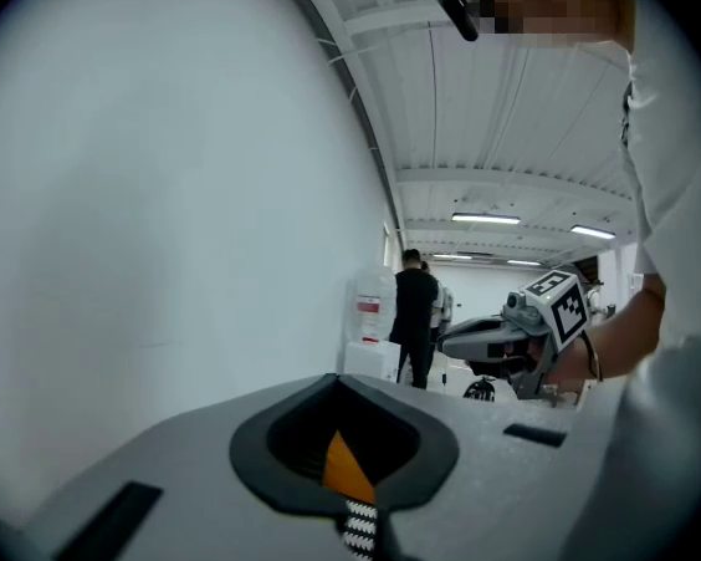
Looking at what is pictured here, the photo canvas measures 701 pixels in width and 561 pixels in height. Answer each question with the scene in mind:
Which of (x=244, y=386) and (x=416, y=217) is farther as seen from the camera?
(x=416, y=217)

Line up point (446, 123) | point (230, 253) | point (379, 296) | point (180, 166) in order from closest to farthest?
1. point (180, 166)
2. point (230, 253)
3. point (379, 296)
4. point (446, 123)

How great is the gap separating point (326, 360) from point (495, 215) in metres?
3.541

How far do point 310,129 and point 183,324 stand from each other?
3.188 feet

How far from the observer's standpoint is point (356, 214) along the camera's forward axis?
149.3 centimetres

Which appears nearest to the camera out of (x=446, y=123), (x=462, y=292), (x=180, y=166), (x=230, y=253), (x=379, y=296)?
(x=180, y=166)

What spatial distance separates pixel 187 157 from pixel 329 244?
81.1cm

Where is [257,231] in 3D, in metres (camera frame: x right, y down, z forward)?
(-0.296, -0.158, 0.551)

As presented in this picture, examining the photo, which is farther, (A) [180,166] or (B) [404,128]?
(B) [404,128]

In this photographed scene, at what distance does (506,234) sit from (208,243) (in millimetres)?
5319

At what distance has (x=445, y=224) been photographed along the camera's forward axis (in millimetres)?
4050

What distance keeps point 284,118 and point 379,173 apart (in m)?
2.103

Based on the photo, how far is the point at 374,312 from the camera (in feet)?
3.874

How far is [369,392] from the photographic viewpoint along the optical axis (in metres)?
0.085

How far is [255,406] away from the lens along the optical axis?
0.063m

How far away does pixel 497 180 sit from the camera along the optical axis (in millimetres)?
2013

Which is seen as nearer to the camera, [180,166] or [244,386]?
[180,166]

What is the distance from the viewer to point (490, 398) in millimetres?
1391

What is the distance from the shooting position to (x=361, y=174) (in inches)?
62.36

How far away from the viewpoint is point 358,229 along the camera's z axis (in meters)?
1.558

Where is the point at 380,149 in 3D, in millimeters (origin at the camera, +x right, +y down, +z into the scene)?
(358, -1444, 1842)

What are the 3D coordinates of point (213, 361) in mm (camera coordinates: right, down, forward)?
(-367, 220, 406)

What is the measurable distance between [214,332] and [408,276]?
166.4 cm
